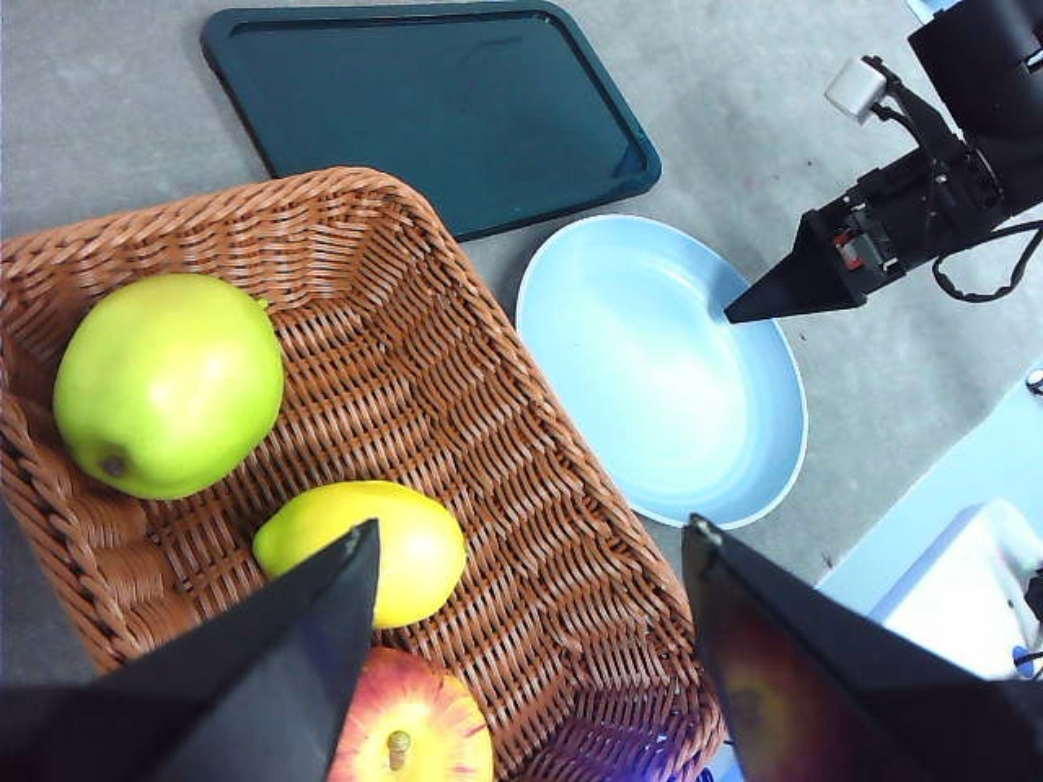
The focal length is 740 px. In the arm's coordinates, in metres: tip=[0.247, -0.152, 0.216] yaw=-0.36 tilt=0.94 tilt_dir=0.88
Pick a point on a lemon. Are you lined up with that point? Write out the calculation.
Lemon: pixel (418, 554)
Where the gripper would land, going straight down: (322, 693)
Gap right in the picture ~ 0.018 m
Gap up in the picture ~ 0.041 m
Picture right, in the arm's axes = (cos(yaw), sin(yaw)) = (cos(-0.36), sin(-0.36)) = (0.936, -0.352)
Picture up, in the arm's axes = (-sin(yaw), cos(yaw)) = (0.352, 0.936)
Move = gap right * picture right + gap up * picture up = 0.018 * (0.936, -0.352) + 0.041 * (0.352, 0.936) = (0.031, 0.032) m
Target = tip + move = (0.247, -0.152) + (0.031, 0.032) = (0.278, -0.120) m
Length of the move = sqrt(0.031**2 + 0.032**2) = 0.045 m
Lined up (within 0.02 m)? 0.045 >= 0.02, so no
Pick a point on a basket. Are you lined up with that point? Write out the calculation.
Basket: pixel (491, 540)
Where the gripper would land, going straight down: (322, 693)
Gap right in the picture ~ 0.067 m
Gap up in the picture ~ 0.069 m
Picture right, in the arm's axes = (cos(yaw), sin(yaw)) = (cos(-0.36), sin(-0.36)) = (0.936, -0.352)
Picture up, in the arm's axes = (-sin(yaw), cos(yaw)) = (0.352, 0.936)
Move = gap right * picture right + gap up * picture up = 0.067 * (0.936, -0.352) + 0.069 * (0.352, 0.936) = (0.087, 0.041) m
Target = tip + move = (0.247, -0.152) + (0.087, 0.041) = (0.334, -0.111) m
Length of the move = sqrt(0.087**2 + 0.041**2) = 0.096 m
Lined up (within 0.02 m)? 0.096 >= 0.02, so no
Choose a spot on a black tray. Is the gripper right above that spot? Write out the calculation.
Black tray: pixel (432, 98)
Where the gripper would land, going straight down: (322, 693)
Gap right in the picture ~ 0.019 m
Gap up in the picture ~ 0.347 m
Picture right, in the arm's axes = (cos(yaw), sin(yaw)) = (cos(-0.36), sin(-0.36)) = (0.936, -0.352)
Picture up, in the arm's axes = (-sin(yaw), cos(yaw)) = (0.352, 0.936)
Move = gap right * picture right + gap up * picture up = 0.019 * (0.936, -0.352) + 0.347 * (0.352, 0.936) = (0.140, 0.318) m
Target = tip + move = (0.247, -0.152) + (0.140, 0.318) = (0.387, 0.166) m
Length of the move = sqrt(0.140**2 + 0.318**2) = 0.347 m
Lined up (within 0.02 m)? 0.347 >= 0.02, so no
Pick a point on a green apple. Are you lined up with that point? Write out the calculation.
Green apple: pixel (168, 386)
Where the gripper would land, going straight down: (322, 693)
Gap right in the picture ~ -0.075 m
Gap up in the picture ~ 0.081 m
Picture right, in the arm's axes = (cos(yaw), sin(yaw)) = (cos(-0.36), sin(-0.36)) = (0.936, -0.352)
Picture up, in the arm's axes = (-sin(yaw), cos(yaw)) = (0.352, 0.936)
Move = gap right * picture right + gap up * picture up = -0.075 * (0.936, -0.352) + 0.081 * (0.352, 0.936) = (-0.042, 0.102) m
Target = tip + move = (0.247, -0.152) + (-0.042, 0.102) = (0.205, -0.050) m
Length of the move = sqrt((-0.042)**2 + 0.102**2) = 0.110 m
Lined up (within 0.02 m)? 0.110 >= 0.02, so no
